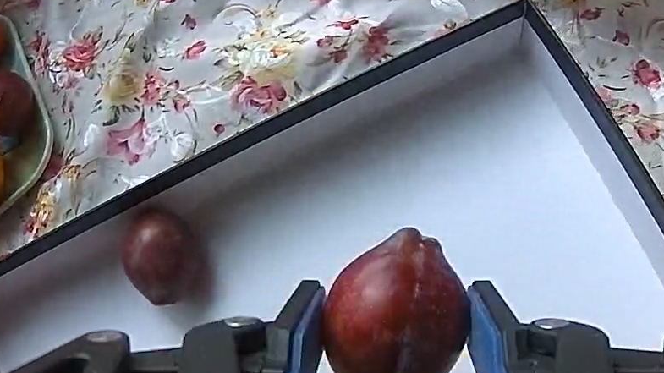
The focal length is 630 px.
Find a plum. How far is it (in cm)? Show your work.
Position in the image: (392, 315)
Endpoints: (329, 361), (461, 282)
Apparent size = √((461 − 329)² + (361 − 282)²) = 154 px
Real size ≈ 3.0 cm
Distance = focal length × real size ÷ apparent size = 630 × 3.0 ÷ 154 = 12.3 cm
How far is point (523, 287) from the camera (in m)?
0.26
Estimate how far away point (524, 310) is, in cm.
25.4
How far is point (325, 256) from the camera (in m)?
0.27
